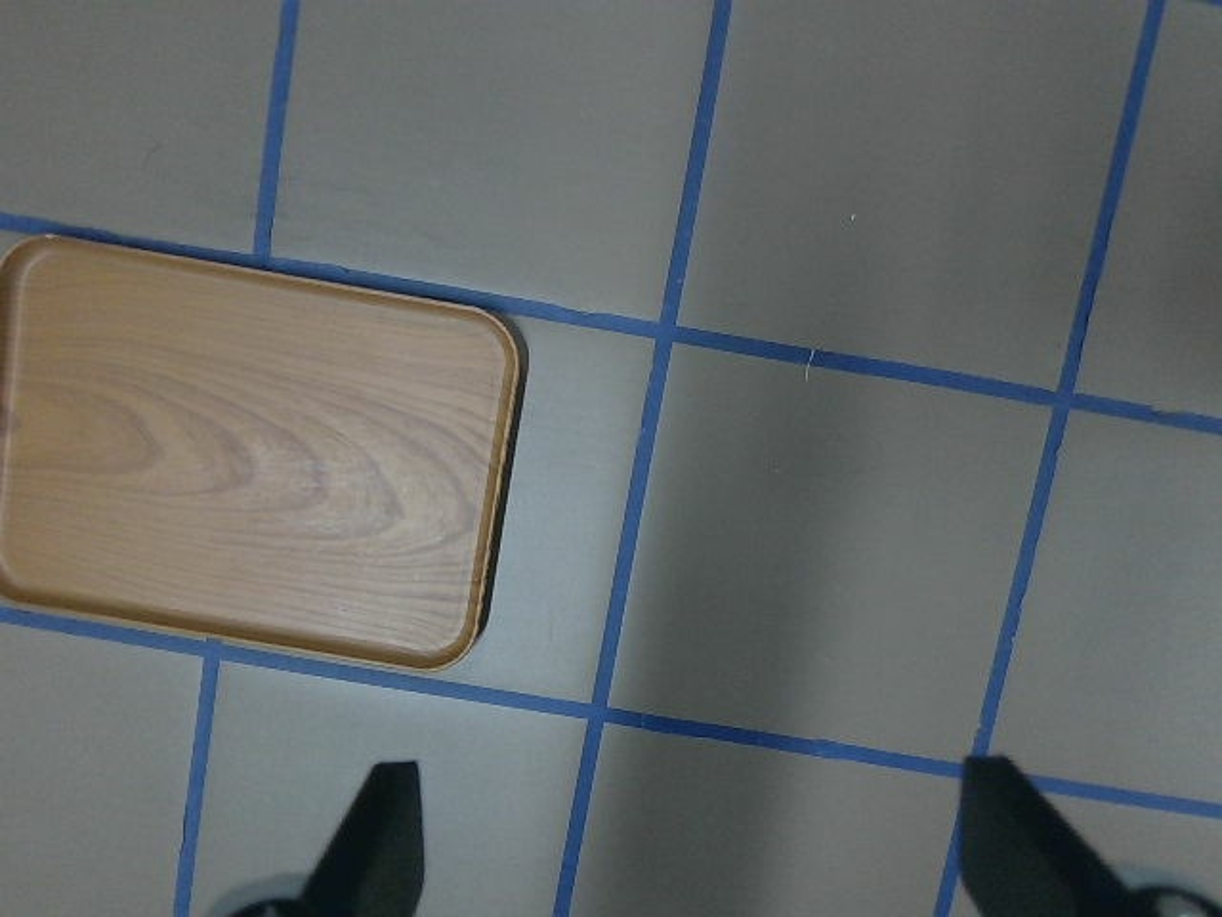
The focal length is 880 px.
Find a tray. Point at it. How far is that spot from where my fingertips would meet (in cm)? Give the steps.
Where the fingertips would meet: at (684, 778), depth: about 16.0 cm
Tray: at (249, 447), depth: about 53.0 cm
Ahead = object depth - fingertip depth = 53.0 - 16.0 = 37.0 cm
Right of the fingertips: about -23.4 cm
Down from the fingertips: about -6.4 cm
Distance = sqrt(ahead^2 + right^2 + down^2) = sqrt(37.0^2 + (-23.4)^2 + (-6.4)^2) = 44.2 cm
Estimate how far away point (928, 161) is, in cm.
51.4
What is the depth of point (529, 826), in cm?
56.2
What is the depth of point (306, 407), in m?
0.528
